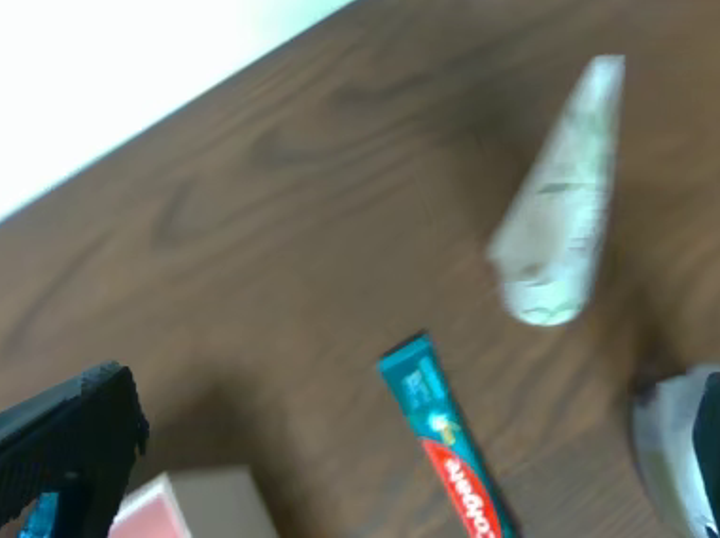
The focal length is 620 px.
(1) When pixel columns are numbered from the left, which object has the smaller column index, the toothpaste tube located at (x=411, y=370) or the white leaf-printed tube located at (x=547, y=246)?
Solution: the toothpaste tube
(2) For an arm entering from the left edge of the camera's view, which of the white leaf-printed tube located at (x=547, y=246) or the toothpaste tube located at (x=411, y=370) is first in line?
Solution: the toothpaste tube
